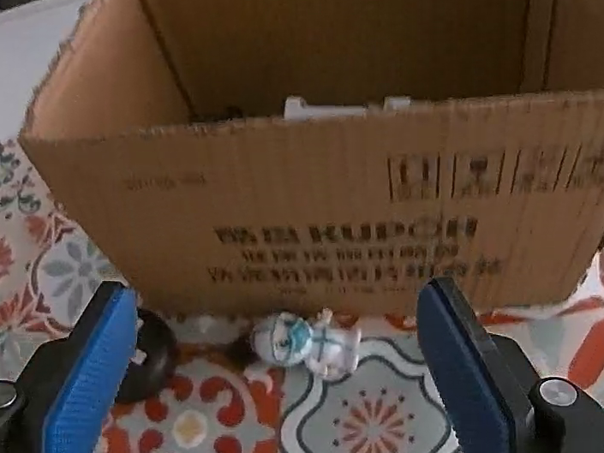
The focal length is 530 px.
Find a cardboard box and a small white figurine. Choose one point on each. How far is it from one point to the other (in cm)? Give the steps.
Cardboard box: pixel (216, 202), depth: about 19.5 cm
Small white figurine: pixel (283, 341), depth: about 24.0 cm
Gap in the image plane: about 7.5 cm
Depth gap = 24.0 - 19.5 = 4.5 cm
Total distance = sqrt(gap in the image plane^2 + depth gap^2) = sqrt(7.5^2 + 4.5^2) = 8.7 cm
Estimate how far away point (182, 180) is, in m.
0.19
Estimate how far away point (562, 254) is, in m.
0.20
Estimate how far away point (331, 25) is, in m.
0.30
